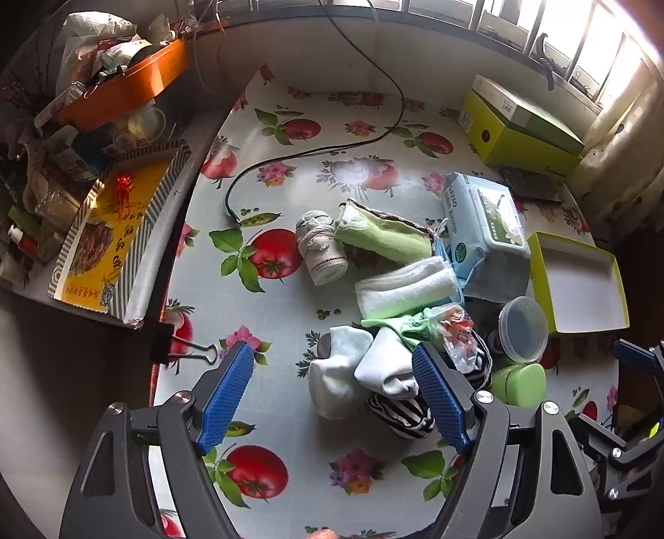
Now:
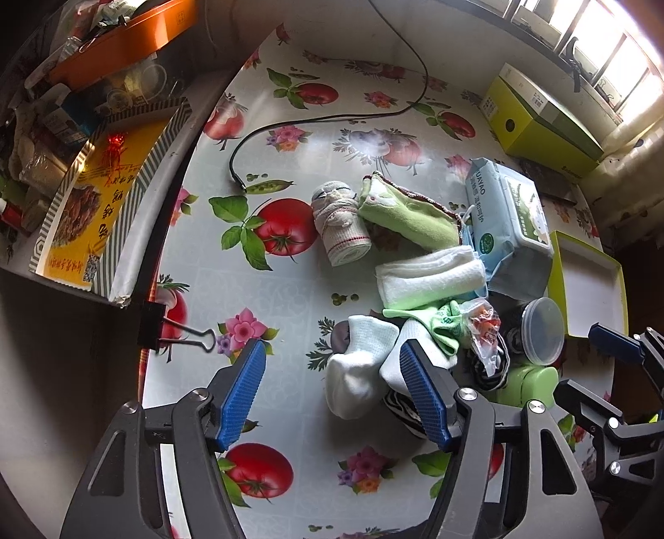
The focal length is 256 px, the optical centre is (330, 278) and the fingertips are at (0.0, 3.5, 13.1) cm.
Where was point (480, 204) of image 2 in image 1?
[453, 216]
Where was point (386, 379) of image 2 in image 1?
[358, 379]
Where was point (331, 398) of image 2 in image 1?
[315, 399]
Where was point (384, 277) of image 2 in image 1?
[361, 291]
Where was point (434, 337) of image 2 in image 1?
[404, 340]
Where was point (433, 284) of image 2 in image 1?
[406, 294]
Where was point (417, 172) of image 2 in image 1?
[394, 193]
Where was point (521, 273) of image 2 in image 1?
[497, 276]
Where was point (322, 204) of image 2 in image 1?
[303, 231]
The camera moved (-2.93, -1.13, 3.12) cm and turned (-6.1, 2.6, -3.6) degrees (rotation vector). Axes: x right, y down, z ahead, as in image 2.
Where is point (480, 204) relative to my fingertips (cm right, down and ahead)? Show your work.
In image 1: (453, 216)
Lens distortion: too large to triangulate
Depth by eye: about 25.5 cm
Right of the camera: about 17.8 cm
Down from the camera: about -8.8 cm
Offset = (right, down, depth) - fingertips = (17.8, -8.8, 25.5) - (0.0, 3.5, 13.1) = (17.8, -12.3, 12.4) cm
Would closing now pinch that exact spot? no
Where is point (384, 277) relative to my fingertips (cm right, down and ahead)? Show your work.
In image 1: (361, 291)
Lens distortion: small
Corrected for the turn = (361, 291) rotated by (6.1, -2.6, 3.6) degrees = (349, 265)
Shift in x = 349 - 384 = -35 px
Pixels from centre = 349 - 330 = 19 px
Depth = (focal length * move right - pixels from centre * move ahead) / shift = (256 * (-2.93) - 19 * 3.12) / (-35) = (-750.08 - 59.28) / (-35) = -809.36 / (-35) = 23.1 cm
Right of the camera = (x - centre x) * depth / focal length = (384 - 330) * 23.1 / 256 = 4.9 cm
Down from the camera = (y - centre y) * depth / focal length = (277 - 278) * 23.1 / 256 = -0.1 cm
Offset = (right, down, depth) - fingertips = (4.9, -0.1, 23.1) - (0.0, 3.5, 13.1) = (4.9, -3.6, 10.0) cm
Would closing now pinch that exact spot? no
